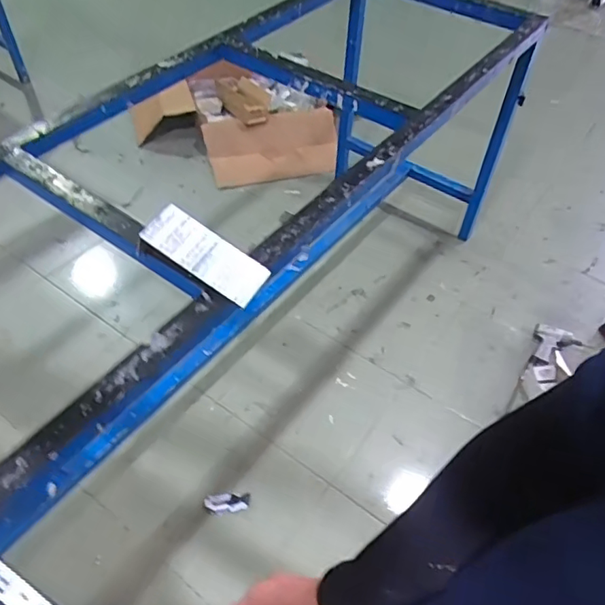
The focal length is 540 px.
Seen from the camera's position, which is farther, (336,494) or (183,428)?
(183,428)

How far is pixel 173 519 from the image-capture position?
140.5 centimetres

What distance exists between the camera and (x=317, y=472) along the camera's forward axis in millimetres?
1473

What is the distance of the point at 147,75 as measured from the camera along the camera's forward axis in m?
1.239

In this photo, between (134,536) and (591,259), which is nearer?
(134,536)

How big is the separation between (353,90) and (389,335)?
832 mm

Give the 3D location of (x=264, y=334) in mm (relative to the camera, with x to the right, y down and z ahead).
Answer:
(-123, 105, 1774)

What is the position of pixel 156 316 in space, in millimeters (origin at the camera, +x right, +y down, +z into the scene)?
(-476, 45, 1776)

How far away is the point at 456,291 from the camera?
1.924 m

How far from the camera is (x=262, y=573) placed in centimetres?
133.9

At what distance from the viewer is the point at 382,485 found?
4.831 feet

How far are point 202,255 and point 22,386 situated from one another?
1123mm

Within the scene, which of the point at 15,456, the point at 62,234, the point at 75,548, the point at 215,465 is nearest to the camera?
the point at 15,456

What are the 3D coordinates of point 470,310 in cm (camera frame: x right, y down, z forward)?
(57.9, 2.7, 188.2)

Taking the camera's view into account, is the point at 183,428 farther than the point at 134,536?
Yes

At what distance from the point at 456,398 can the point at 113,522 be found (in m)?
1.028

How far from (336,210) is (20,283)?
1.399 m

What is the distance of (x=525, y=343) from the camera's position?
1799 millimetres

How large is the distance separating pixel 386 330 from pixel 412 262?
349mm

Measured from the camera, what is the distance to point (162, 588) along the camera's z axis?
4.231ft

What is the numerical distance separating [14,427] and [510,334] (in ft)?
5.146

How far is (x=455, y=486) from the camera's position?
1.456ft

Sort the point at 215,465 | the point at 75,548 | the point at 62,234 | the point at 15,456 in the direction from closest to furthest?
the point at 15,456
the point at 75,548
the point at 215,465
the point at 62,234
